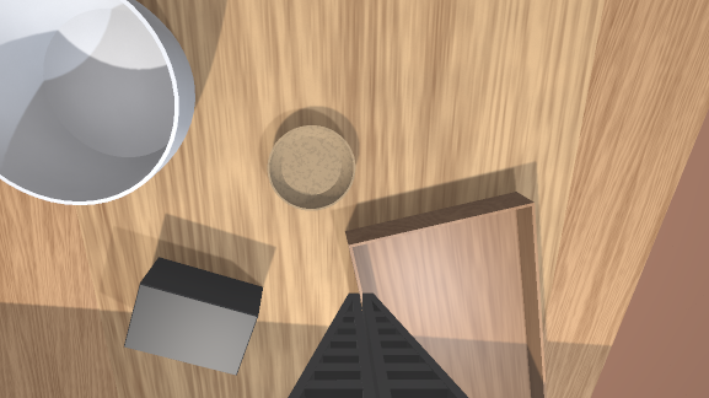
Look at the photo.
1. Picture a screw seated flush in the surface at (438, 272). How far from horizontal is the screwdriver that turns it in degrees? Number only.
90
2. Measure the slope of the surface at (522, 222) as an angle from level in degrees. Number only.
88
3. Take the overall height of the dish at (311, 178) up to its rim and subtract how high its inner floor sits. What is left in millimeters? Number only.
9
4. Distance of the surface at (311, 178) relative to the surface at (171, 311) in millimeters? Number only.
137
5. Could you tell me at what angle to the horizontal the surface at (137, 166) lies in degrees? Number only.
78
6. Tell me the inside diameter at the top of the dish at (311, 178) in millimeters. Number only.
59
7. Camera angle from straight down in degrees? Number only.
20
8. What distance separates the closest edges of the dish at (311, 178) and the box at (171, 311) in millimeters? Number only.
77
